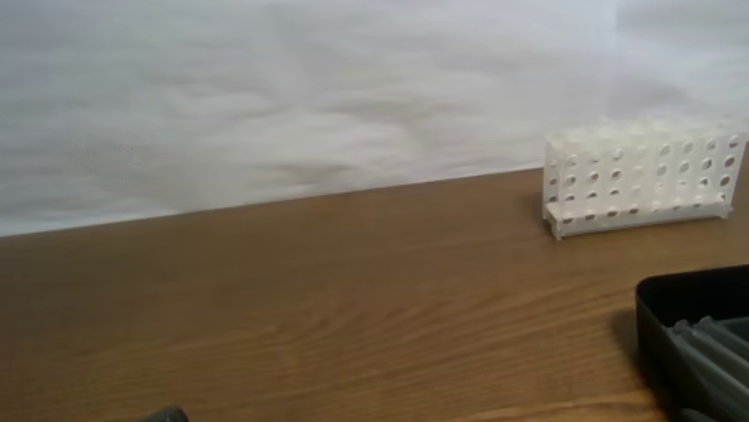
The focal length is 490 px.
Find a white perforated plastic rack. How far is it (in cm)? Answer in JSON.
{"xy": [634, 173], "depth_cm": 45.1}
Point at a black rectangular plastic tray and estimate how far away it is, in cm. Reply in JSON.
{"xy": [737, 295], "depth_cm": 34.4}
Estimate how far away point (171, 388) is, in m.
0.352
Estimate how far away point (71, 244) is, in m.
0.576
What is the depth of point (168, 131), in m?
0.577
